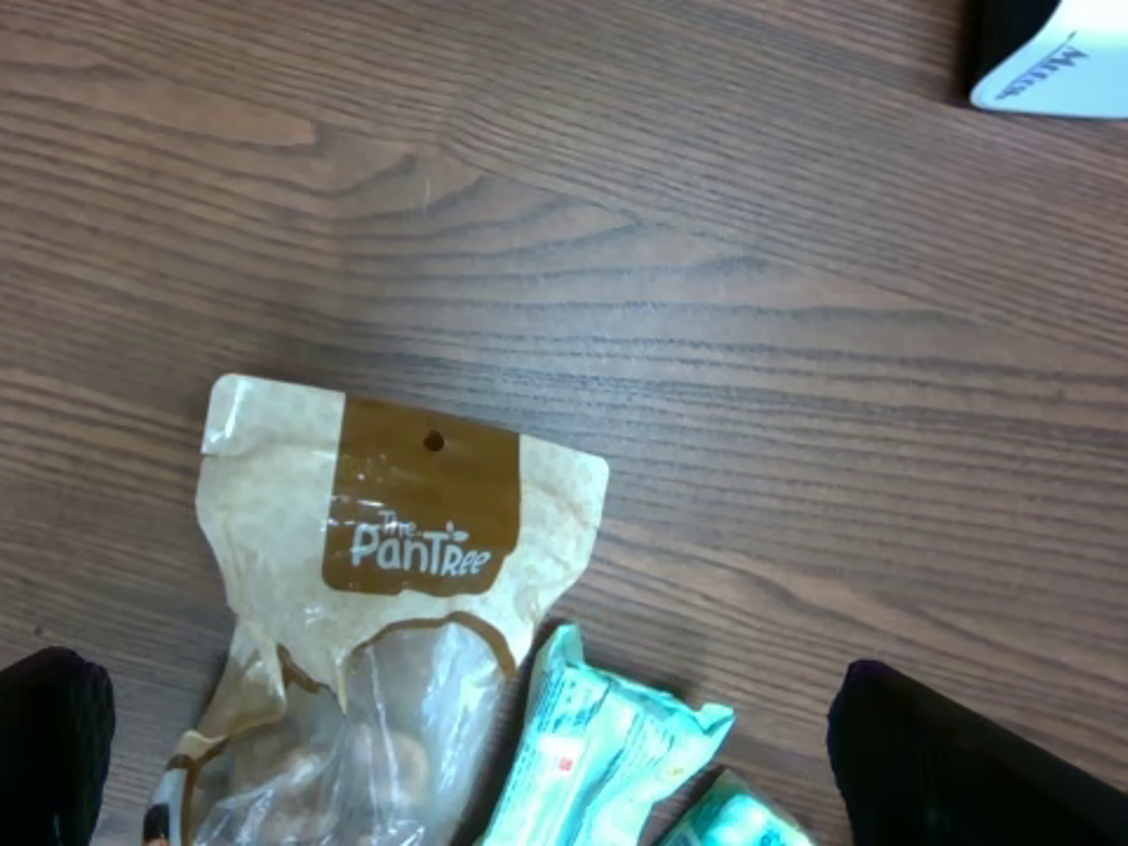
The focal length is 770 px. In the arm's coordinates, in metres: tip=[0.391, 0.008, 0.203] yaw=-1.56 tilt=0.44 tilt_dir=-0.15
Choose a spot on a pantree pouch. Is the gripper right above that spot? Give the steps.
Pantree pouch: at (400, 520)
Going straight down, the gripper lands at: (424, 517)
Error right in the picture ≈ -0.008 m
Error up in the picture ≈ -0.001 m
Picture right, in the arm's axes = (cos(yaw), sin(yaw)) = (cos(-1.56), sin(-1.56)) = (0.011, -1.000)
Picture up, in the arm's axes = (-sin(yaw), cos(yaw)) = (1.000, 0.011)
Move = error right · picture right + error up · picture up = -0.008 · (0.011, -1.000) + (-0.001) · (1.000, 0.011) = (-0.001, 0.008) m
Goal = tip + move = (0.391, 0.008) + (-0.001, 0.008) = (0.390, 0.016) m
Length of the move = √((-0.001)² + 0.008²) = 0.008 m
Lined up (within 0.02 m)? 0.008 < 0.02, so yes
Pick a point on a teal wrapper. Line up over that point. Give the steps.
Teal wrapper: at (720, 811)
Going straight down, the gripper lands at: (424, 517)
Error right in the picture ≈ 0.116 m
Error up in the picture ≈ -0.119 m
Picture right, in the arm's axes = (cos(yaw), sin(yaw)) = (cos(-1.56), sin(-1.56)) = (0.011, -1.000)
Picture up, in the arm's axes = (-sin(yaw), cos(yaw)) = (1.000, 0.011)
Move = error right · picture right + error up · picture up = 0.116 · (0.011, -1.000) + (-0.119) · (1.000, 0.011) = (-0.118, -0.117) m
Goal = tip + move = (0.391, 0.008) + (-0.118, -0.117) = (0.273, -0.109) m
Length of the move = √((-0.118)² + (-0.117)²) = 0.166 m
Lined up to begin with (within 0.02 m)? 0.166 ≥ 0.02, so no
